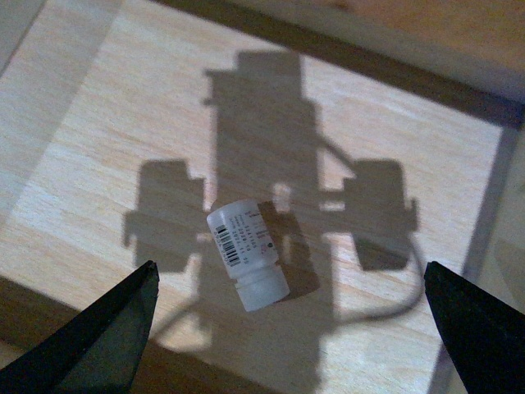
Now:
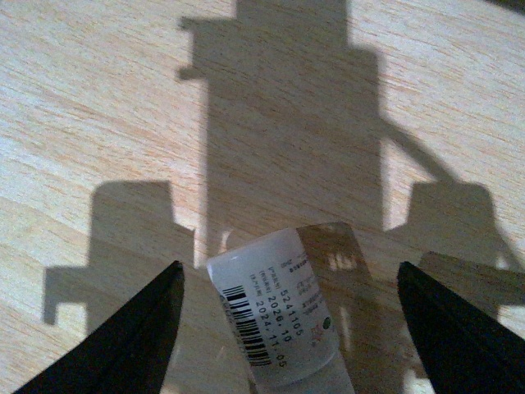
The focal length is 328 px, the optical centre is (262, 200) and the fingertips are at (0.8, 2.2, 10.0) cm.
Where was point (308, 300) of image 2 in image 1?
[259, 232]
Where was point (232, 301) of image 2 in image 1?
[220, 233]
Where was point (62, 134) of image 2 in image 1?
[120, 153]
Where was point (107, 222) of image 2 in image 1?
[147, 203]
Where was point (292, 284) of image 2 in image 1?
[250, 223]
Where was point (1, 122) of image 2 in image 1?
[83, 147]
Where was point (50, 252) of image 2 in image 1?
[114, 221]
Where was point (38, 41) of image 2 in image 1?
[105, 100]
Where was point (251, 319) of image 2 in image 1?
[230, 241]
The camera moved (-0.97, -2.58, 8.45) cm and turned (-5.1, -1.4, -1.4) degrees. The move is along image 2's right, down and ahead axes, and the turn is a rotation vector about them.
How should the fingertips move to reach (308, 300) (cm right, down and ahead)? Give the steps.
Match in image 1: (259, 232)
Lens distortion: small
With the camera's turn undone = (259, 232) rotated by (5.1, 1.4, 1.4) degrees = (267, 203)
Disparity in y = 203 − 300 = -97 px
Pixels from centre = 203 − 200 = 3 px
Depth = (focal length × move down − pixels from centre × move ahead) ÷ disparity = (328 × (-2.58) − 3 × 8.45) ÷ (-97) = (-846.24 − 25.35) ÷ (-97) = -871.59 ÷ (-97) = 9.0 cm
Right of the camera = (x − centre x) × depth ÷ focal length = (308 − 262) × 9.0 ÷ 328 = 1.3 cm
Down from the camera = (y − centre y) × depth ÷ focal length = (300 − 200) × 9.0 ÷ 328 = 2.7 cm
Offset = (right, down, depth) − fingertips = (1.3, 2.7, 9.0) − (0.8, 2.2, 10.0) = (0.5, 0.5, -1.0) cm
Between the fingers? yes
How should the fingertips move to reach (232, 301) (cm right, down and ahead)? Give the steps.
Match in image 1: (220, 233)
Lens distortion: small
With the camera's turn undone = (220, 233) rotated by (5.1, 1.4, 1.4) degrees = (228, 203)
Disparity in y = 203 − 301 = -98 px
Pixels from centre = 203 − 200 = 3 px
Depth = (focal length × move down − pixels from centre × move ahead) ÷ disparity = (328 × (-2.58) − 3 × 8.45) ÷ (-98) = (-846.24 − 25.35) ÷ (-98) = -871.59 ÷ (-98) = 8.9 cm
Right of the camera = (x − centre x) × depth ÷ focal length = (232 − 262) × 8.9 ÷ 328 = -0.8 cm
Down from the camera = (y − centre y) × depth ÷ focal length = (301 − 200) × 8.9 ÷ 328 = 2.7 cm
Offset = (right, down, depth) − fingertips = (-0.8, 2.7, 8.9) − (0.8, 2.2, 10.0) = (-1.6, 0.5, -1.1) cm
Between the fingers? yes
